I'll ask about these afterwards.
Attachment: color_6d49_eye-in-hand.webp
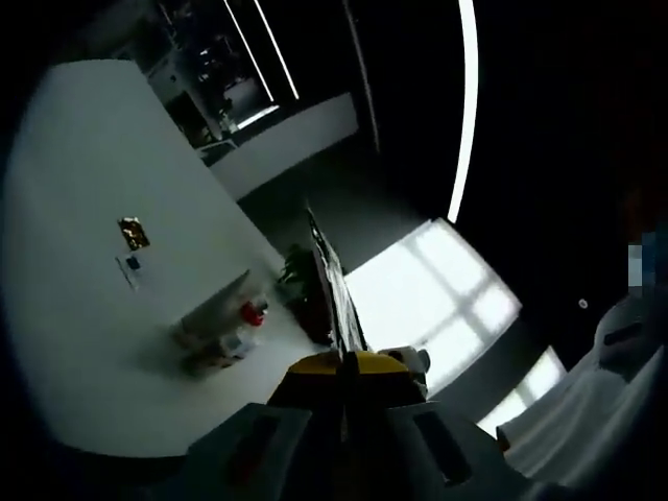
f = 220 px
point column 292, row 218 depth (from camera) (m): 3.26
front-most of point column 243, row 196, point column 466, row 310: point column 466, row 310
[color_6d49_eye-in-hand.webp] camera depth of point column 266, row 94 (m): 3.79
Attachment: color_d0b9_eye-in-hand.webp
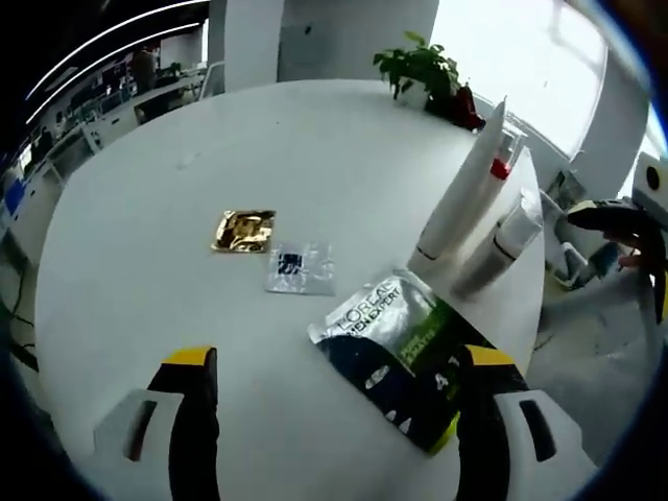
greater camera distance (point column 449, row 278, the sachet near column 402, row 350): point column 449, row 278
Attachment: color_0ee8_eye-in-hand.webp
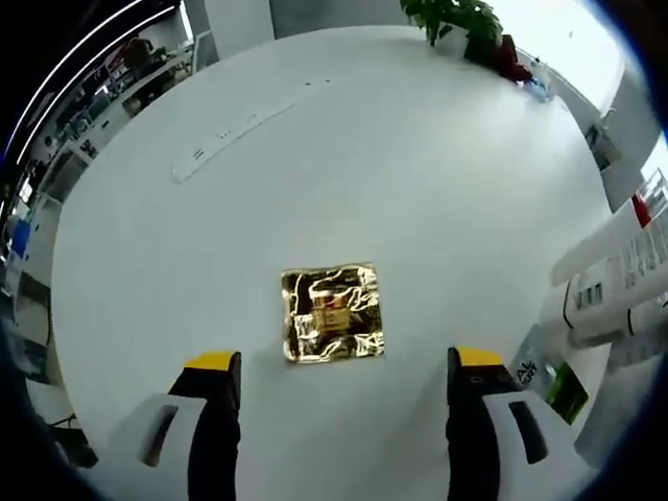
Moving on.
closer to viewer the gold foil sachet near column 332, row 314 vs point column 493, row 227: gold foil sachet near column 332, row 314
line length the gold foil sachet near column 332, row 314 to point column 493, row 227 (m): 0.16
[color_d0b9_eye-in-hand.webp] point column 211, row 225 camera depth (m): 0.23
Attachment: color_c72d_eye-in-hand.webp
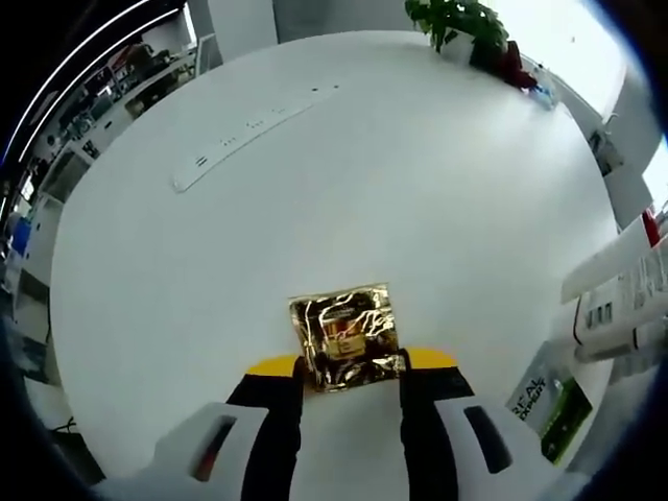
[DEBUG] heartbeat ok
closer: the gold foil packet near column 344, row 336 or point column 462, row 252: gold foil packet near column 344, row 336
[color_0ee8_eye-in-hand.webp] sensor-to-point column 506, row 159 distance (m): 0.20
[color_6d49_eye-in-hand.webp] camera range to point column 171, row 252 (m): 0.37
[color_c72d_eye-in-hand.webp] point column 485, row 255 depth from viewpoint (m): 0.15
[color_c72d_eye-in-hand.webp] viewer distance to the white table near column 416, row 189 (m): 0.18
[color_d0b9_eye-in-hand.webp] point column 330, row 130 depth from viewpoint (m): 0.43
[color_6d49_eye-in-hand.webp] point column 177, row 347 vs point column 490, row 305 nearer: point column 177, row 347
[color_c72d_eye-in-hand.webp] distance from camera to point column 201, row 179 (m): 0.20
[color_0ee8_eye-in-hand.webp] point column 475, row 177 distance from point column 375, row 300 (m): 0.16
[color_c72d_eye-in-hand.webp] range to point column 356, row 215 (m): 0.17
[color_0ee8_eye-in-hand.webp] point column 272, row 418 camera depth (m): 0.11
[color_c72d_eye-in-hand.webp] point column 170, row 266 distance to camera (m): 0.15
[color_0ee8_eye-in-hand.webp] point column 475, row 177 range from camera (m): 0.19
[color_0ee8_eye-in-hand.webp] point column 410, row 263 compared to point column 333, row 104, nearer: point column 410, row 263
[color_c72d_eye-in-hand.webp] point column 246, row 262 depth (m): 0.15
